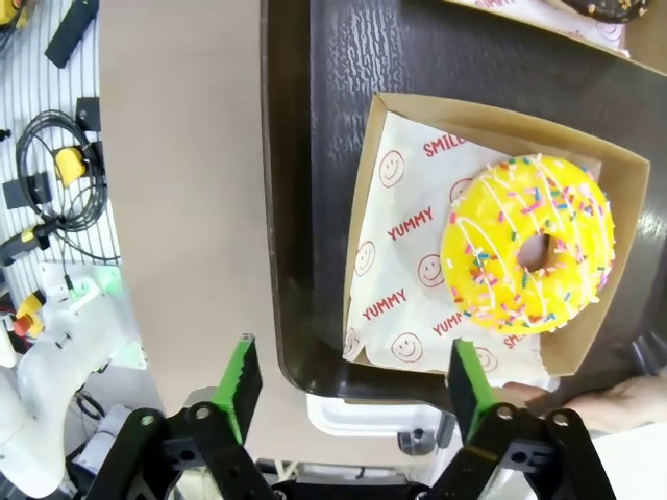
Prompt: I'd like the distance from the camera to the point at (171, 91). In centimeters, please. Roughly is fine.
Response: 37 centimetres

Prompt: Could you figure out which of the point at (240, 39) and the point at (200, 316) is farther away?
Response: the point at (200, 316)

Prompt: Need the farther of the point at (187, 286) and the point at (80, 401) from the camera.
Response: the point at (80, 401)

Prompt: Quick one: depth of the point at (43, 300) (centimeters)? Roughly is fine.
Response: 67 centimetres

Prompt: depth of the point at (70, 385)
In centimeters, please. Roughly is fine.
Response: 49 centimetres

